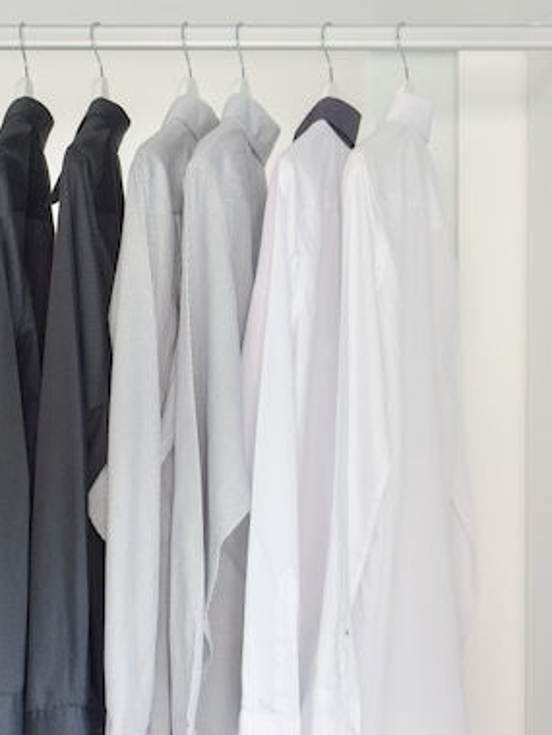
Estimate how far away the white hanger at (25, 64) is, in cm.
174.1
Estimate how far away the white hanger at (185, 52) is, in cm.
171.7
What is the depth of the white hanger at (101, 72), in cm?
175.4
